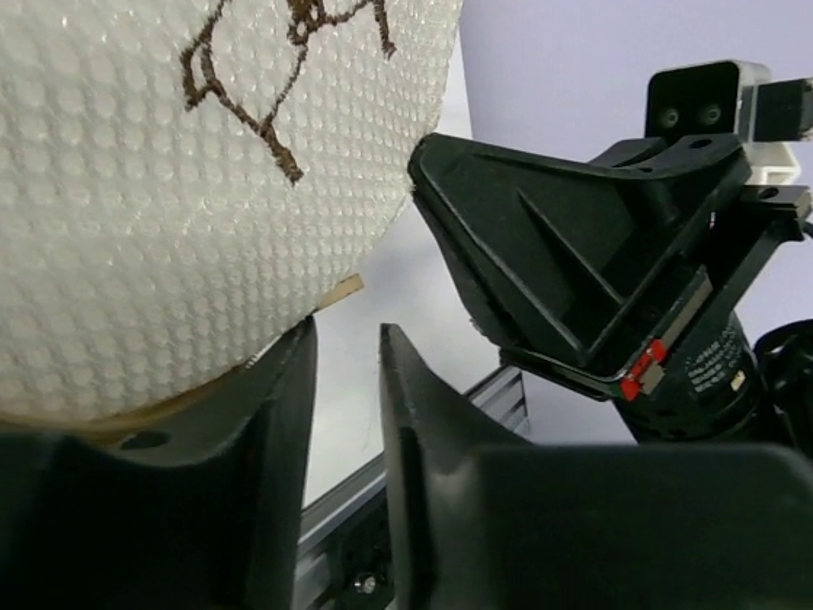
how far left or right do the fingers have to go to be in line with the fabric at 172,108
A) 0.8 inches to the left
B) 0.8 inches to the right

A

